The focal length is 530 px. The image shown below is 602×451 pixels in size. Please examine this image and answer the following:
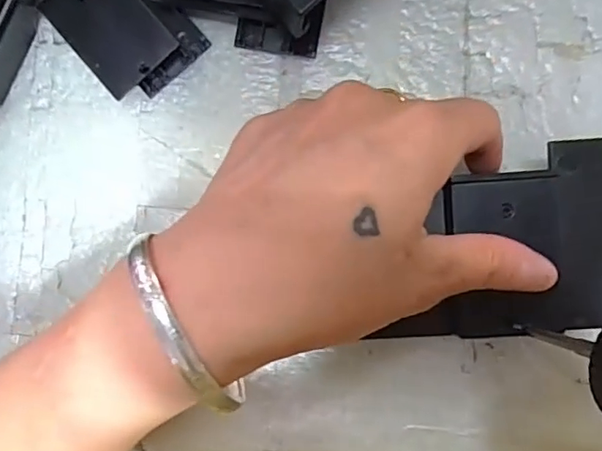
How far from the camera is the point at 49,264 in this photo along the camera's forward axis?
0.773 feet

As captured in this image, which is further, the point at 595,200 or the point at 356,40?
the point at 356,40

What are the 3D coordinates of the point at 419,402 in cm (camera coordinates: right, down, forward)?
(4.9, 7.4, 22.2)

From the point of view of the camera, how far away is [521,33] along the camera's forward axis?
230 mm

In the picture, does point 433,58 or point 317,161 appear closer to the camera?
point 317,161

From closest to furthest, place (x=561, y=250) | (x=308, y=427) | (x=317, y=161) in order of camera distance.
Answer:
(x=317, y=161), (x=561, y=250), (x=308, y=427)

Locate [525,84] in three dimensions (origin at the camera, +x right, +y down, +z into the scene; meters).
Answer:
(0.094, -0.059, 0.230)

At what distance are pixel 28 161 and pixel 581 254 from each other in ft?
0.76

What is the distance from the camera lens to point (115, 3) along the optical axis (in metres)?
0.23

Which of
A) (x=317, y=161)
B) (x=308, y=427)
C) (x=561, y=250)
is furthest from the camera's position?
(x=308, y=427)

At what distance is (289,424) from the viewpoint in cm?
22.1

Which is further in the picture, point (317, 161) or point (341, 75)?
point (341, 75)

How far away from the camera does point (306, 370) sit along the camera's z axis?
222 millimetres

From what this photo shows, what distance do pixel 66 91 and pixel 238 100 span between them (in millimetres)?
78

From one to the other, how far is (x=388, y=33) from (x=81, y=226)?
0.519 ft

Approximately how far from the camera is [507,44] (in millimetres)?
231

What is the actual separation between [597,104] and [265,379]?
18.0cm

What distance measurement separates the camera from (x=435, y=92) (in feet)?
0.76

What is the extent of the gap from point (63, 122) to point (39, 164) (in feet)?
0.07

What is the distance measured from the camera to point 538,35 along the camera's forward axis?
0.755 feet

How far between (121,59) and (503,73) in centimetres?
16.2

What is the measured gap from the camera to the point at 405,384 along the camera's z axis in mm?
223

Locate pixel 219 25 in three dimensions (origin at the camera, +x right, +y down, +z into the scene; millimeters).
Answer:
(-35, -86, 232)
